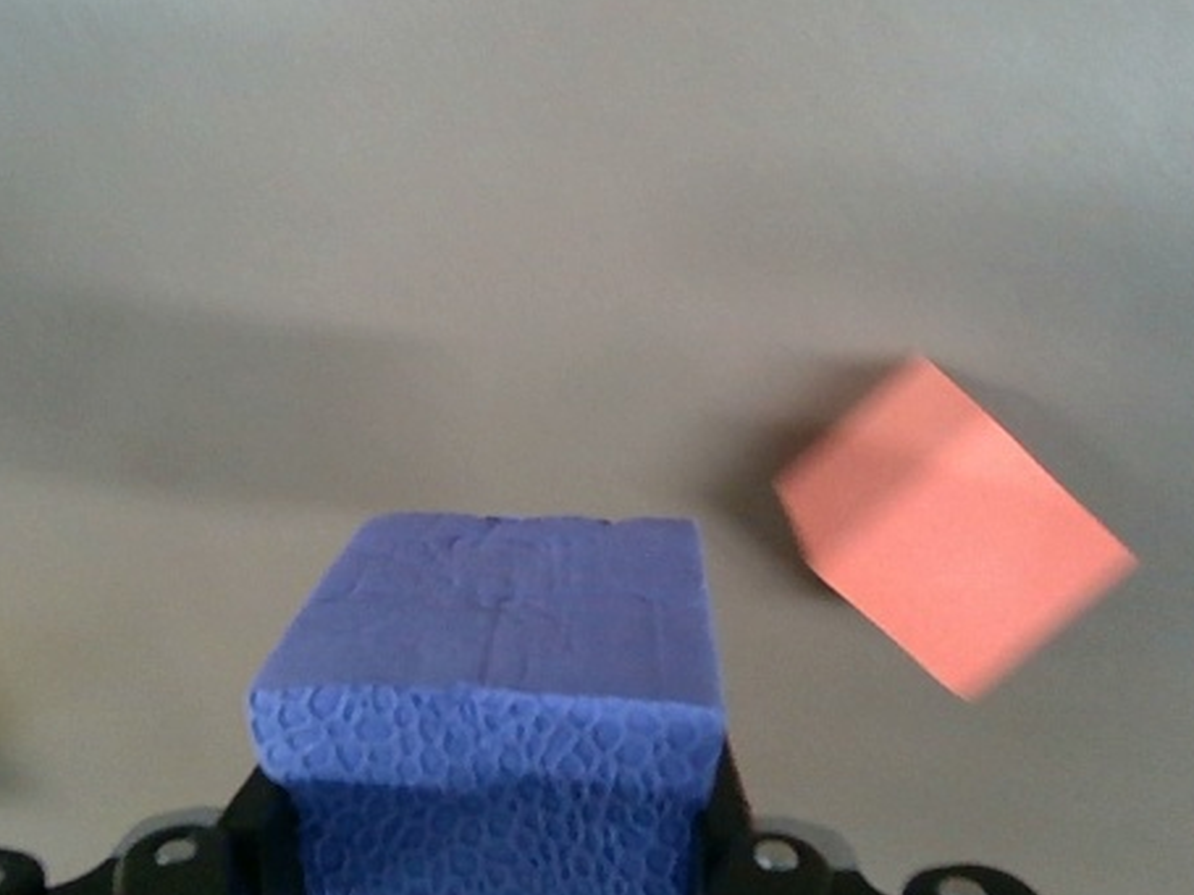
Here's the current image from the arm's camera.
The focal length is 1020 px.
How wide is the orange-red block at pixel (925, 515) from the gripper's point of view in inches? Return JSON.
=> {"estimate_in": 3.3}
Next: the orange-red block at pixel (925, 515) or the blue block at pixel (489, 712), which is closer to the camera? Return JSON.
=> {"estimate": "blue block"}
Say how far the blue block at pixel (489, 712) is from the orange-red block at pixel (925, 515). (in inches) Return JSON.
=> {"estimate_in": 7.0}
